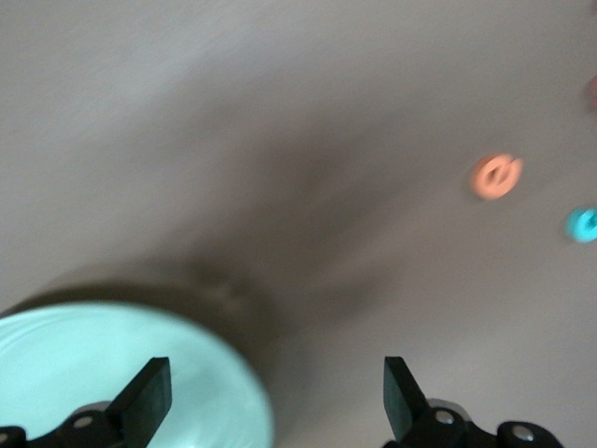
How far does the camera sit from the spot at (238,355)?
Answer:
233 millimetres or so.
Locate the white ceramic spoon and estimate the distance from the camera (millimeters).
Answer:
I don't see the white ceramic spoon anywhere in the frame.
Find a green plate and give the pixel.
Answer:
(57,365)
